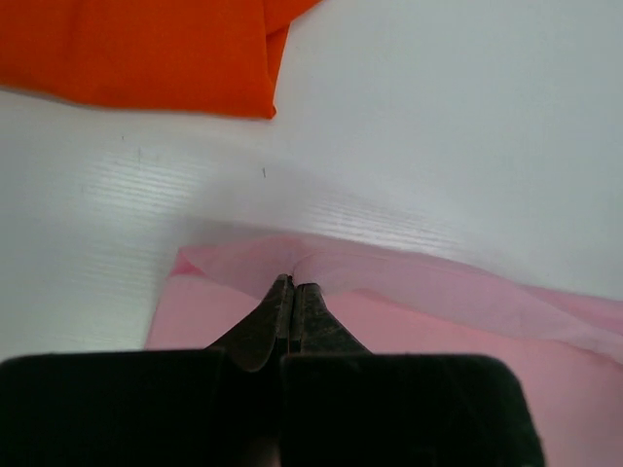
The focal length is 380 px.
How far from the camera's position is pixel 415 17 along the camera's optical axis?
0.285 metres

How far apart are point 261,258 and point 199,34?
0.473 ft

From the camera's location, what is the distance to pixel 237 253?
0.263m

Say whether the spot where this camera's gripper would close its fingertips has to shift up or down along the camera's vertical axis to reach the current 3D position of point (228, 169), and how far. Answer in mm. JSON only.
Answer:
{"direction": "up", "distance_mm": 63}

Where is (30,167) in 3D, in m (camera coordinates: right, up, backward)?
(-0.171, 0.043, -0.227)

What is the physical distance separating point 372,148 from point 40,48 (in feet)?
0.687

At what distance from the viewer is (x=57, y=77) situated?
0.207 meters

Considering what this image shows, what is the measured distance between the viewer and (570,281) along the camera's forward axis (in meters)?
0.344

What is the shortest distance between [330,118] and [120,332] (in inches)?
8.05

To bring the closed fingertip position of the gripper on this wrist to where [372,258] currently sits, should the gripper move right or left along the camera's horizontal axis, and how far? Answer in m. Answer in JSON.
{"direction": "right", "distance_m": 0.050}

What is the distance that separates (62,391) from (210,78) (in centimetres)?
22.8

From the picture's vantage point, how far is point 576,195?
0.340 metres

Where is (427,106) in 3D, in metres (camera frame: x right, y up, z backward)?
(0.088, 0.103, -0.294)

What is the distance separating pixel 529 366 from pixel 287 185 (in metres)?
0.272

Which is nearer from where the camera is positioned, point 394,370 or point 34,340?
point 394,370

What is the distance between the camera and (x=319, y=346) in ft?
0.259

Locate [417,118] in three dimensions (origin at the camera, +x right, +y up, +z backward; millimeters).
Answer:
(79, 93, -292)

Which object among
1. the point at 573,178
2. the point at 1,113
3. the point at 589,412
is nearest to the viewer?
the point at 1,113

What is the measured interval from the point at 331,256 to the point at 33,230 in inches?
7.54

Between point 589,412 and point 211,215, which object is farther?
point 589,412

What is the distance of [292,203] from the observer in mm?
271

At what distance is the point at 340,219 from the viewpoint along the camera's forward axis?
0.924 ft

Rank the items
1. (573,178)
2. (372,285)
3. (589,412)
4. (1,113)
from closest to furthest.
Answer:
1. (1,113)
2. (372,285)
3. (573,178)
4. (589,412)

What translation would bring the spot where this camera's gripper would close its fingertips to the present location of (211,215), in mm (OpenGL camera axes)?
(-63, 32, -108)

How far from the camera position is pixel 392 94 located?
28.5 cm

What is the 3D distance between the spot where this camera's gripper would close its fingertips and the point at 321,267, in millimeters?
129

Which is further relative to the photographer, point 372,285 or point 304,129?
point 372,285
